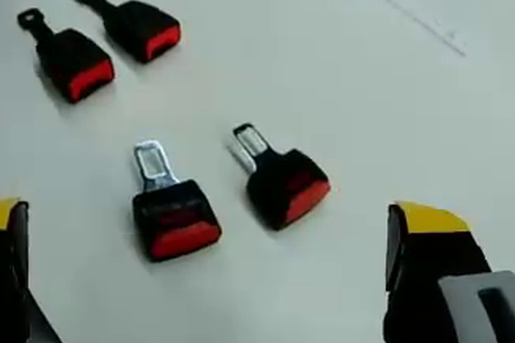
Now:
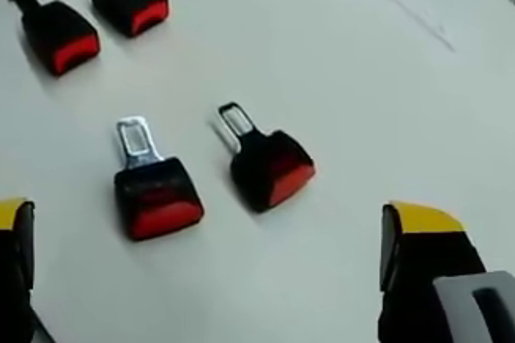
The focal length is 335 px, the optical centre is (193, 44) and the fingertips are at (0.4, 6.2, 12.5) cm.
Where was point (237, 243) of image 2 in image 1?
[255, 260]
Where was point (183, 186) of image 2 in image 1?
[200, 207]
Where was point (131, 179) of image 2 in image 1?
[149, 202]
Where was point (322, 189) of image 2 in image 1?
[337, 205]
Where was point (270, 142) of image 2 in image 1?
[285, 160]
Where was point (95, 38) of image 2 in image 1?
[109, 64]
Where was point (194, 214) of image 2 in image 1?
[212, 234]
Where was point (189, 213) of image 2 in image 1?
[207, 233]
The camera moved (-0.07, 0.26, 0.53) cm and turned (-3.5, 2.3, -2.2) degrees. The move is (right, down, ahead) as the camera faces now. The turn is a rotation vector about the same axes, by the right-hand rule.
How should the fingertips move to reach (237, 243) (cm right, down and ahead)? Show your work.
Match in image 1: (255, 260)
Lens distortion: too large to triangulate
Estimated depth: about 20.1 cm
Right of the camera: about 3.0 cm
Down from the camera: about 13.8 cm
From the fingertips = (right, down, depth) - fingertips = (3.0, 13.8, 20.1) - (0.4, 6.2, 12.5) = (2.6, 7.6, 7.6) cm
Would closing now pinch that exact spot? no
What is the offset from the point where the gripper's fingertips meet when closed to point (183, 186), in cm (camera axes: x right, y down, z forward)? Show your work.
Match in image 1: (200, 207)
Lens distortion: too large to triangulate
Estimated depth: about 19.9 cm
Right of the camera: about -0.6 cm
Down from the camera: about 9.0 cm
From the fingertips = (right, down, depth) - fingertips = (-0.6, 9.0, 19.9) - (0.4, 6.2, 12.5) = (-1.0, 2.8, 7.4) cm
Would closing now pinch that exact spot? no
